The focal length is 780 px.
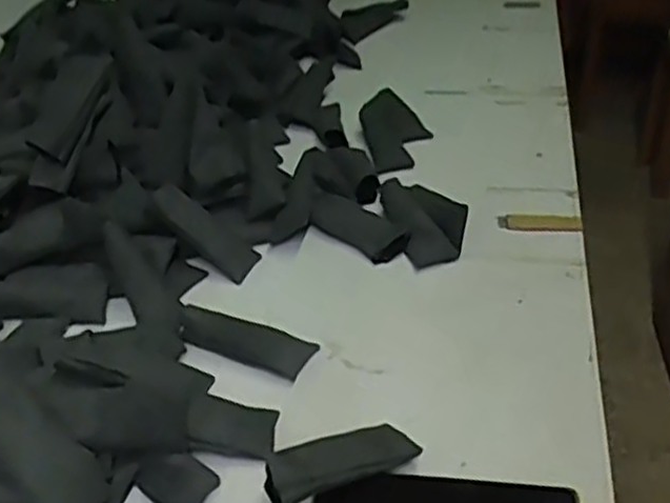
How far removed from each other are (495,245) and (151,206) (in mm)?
306

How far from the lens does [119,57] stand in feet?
2.450

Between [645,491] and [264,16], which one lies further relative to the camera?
[645,491]

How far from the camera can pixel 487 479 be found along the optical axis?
1.612 ft

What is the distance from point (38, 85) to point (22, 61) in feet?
0.149

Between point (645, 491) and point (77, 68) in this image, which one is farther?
point (645, 491)

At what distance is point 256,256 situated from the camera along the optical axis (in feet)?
2.318

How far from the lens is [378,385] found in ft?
1.951

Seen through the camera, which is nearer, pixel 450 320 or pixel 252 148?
pixel 450 320

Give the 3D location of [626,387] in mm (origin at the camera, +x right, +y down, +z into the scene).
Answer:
(569, 266, 1500)

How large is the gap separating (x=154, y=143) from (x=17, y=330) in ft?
0.675

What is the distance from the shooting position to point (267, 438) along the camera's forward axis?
0.533 m

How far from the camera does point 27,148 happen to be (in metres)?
0.686

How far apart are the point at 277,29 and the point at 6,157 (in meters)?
0.388

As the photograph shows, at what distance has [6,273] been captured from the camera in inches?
26.23

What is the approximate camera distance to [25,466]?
43.9cm

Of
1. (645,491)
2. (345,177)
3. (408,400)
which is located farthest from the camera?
(645,491)

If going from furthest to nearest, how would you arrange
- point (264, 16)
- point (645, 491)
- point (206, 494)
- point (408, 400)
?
point (645, 491)
point (264, 16)
point (408, 400)
point (206, 494)

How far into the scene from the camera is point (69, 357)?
548mm

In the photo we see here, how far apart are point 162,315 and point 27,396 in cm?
17.2

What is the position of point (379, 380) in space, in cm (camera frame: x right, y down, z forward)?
(3.4, 9.8, 59.3)

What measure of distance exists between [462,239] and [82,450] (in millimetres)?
372

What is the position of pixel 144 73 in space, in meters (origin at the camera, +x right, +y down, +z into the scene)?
(-0.180, -0.168, 0.744)
